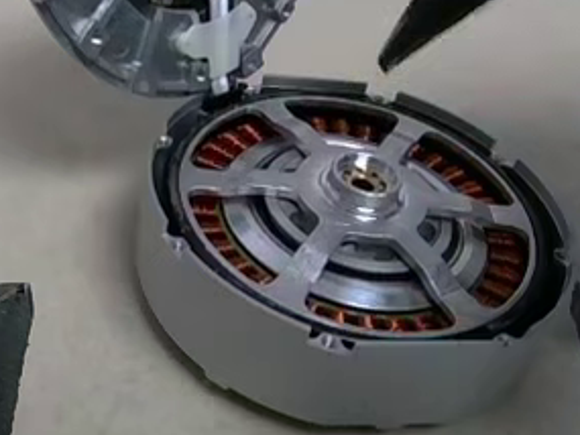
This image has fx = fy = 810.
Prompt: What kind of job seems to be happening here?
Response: Assembling or disassembling a motor

Prompt: Estimate the real-world distance between the spot at pixel (206, 381) and the spot at pixel (174, 57). Give it in mm. No need to be exact.
Response: approximately 54 millimeters

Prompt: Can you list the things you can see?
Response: Round motor, clear plastic part, dark gripper tips, pale surface

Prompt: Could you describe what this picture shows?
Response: An opened round motor with copper windings and a spoked silver metal frame sits on a pale surface, with a translucent plastic part behind it and dark pointed tips at the edges of the view.

Prompt: Estimate depth: the housing near (349, 253). Give it in mm. No need to be exact.
Response: approximately 124 millimeters

Prompt: Distance of the spot at pixel (544, 405) from the lens, in mm? No need to be exact.
Response: approximately 125 millimeters

Prompt: Work out how far the spot at pixel (544, 405) is from the housing near (349, 253). Give it in mm. No need to be exact.
Response: approximately 38 millimeters

